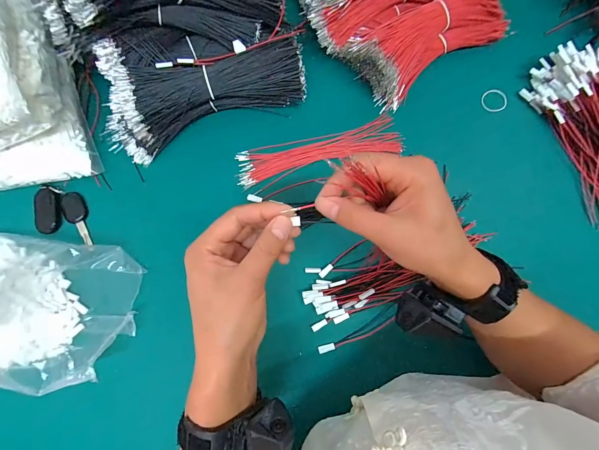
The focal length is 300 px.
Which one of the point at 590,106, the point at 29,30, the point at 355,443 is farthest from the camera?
the point at 590,106

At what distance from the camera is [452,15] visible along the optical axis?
40.3 cm

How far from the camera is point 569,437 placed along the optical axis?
0.179 metres

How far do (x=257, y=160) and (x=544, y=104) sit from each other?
398mm

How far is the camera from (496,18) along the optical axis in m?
0.420

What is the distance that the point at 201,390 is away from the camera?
0.221 m

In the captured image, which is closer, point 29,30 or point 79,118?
point 29,30

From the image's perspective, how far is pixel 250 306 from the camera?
0.213m

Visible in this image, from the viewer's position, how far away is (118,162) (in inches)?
16.08

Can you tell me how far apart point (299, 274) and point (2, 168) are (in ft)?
1.255

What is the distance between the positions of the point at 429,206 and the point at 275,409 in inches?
7.40

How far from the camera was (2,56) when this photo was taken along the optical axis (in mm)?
297

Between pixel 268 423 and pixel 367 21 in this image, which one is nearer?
pixel 268 423

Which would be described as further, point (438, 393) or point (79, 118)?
point (79, 118)

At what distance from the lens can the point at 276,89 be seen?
39.9 cm

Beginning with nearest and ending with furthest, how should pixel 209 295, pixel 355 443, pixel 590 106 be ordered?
1. pixel 209 295
2. pixel 355 443
3. pixel 590 106

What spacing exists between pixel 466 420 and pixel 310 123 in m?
0.382

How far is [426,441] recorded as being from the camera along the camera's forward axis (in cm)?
20.9

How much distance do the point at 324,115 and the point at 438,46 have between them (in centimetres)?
17.9

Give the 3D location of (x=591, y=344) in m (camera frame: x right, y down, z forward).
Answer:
(0.261, 0.107, 0.272)

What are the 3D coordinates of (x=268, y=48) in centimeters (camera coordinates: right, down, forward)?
(-3.7, -21.3, 36.7)

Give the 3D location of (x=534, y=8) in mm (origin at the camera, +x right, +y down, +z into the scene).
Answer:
(378, -347, 490)

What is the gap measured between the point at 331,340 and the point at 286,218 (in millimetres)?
204
